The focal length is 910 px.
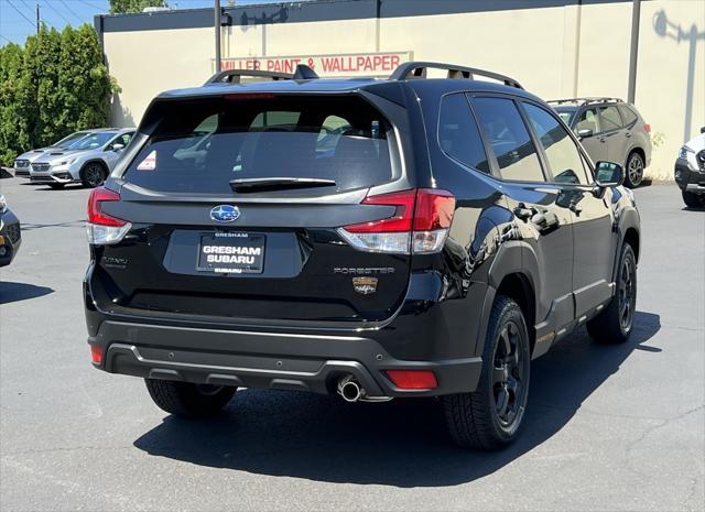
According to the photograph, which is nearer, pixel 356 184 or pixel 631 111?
pixel 356 184

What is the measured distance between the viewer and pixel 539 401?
217 inches

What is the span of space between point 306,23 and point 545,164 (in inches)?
912

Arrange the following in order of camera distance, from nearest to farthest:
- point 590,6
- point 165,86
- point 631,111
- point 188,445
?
point 188,445
point 631,111
point 590,6
point 165,86

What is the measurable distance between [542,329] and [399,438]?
3.27 ft

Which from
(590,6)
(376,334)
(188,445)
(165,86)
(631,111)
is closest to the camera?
(376,334)

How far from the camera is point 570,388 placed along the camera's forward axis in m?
5.79

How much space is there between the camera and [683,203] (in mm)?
16984

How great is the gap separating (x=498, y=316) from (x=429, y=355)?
62 cm

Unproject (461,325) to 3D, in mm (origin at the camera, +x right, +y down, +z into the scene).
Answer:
(482, 309, 4039)

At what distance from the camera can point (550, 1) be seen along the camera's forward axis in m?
23.5

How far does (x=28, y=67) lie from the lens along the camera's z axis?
2997 centimetres

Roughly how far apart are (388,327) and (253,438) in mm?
1433

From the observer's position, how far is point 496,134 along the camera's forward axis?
4.94 m

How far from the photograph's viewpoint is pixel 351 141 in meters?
4.04

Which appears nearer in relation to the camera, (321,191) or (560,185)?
(321,191)

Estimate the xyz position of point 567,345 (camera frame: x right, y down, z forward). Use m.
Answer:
(1.64, 0.68, 6.91)

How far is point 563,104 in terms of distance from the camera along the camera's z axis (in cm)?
1808

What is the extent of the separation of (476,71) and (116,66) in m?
27.8

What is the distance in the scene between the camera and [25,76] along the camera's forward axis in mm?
29688

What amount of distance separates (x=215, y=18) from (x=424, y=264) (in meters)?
25.5

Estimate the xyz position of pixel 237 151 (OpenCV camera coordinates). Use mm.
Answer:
(-533, -484, 4203)
